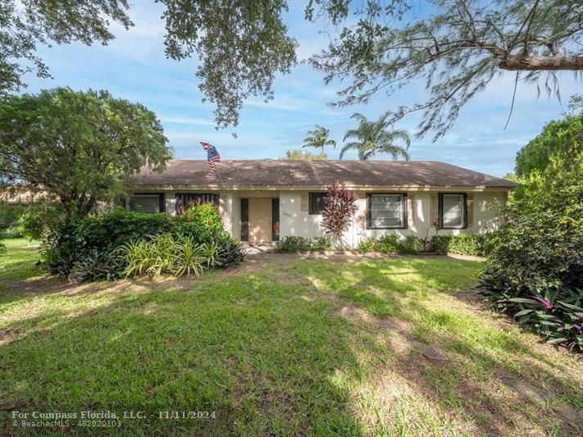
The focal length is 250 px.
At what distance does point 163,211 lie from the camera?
11164mm

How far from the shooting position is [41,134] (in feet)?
20.7

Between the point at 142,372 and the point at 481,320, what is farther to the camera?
the point at 481,320

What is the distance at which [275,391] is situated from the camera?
2.31 m

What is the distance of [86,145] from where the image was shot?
6.73m

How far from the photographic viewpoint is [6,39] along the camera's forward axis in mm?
5040

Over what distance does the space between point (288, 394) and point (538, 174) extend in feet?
18.6

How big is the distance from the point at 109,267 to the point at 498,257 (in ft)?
26.9

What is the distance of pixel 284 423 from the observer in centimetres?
198

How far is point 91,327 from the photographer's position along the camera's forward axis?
143 inches

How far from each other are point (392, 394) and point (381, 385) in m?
0.12

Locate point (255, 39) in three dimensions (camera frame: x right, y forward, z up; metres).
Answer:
(-0.60, 4.17, 2.96)

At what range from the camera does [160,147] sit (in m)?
8.09

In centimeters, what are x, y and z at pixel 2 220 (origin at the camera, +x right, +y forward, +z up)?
(-561, 495, -3)

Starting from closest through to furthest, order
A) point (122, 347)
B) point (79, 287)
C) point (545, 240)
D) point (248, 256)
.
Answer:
point (122, 347) < point (545, 240) < point (79, 287) < point (248, 256)

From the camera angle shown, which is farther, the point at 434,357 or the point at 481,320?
the point at 481,320

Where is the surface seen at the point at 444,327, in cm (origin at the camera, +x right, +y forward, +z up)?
(220, 356, -156)

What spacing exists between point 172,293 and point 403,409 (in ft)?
14.6

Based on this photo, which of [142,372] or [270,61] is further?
[270,61]

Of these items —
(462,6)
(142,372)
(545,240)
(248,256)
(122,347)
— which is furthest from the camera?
(248,256)

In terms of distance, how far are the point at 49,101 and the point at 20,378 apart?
685 cm

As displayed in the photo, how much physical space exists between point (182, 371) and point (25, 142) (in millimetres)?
7569

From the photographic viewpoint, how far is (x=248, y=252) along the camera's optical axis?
1001 centimetres
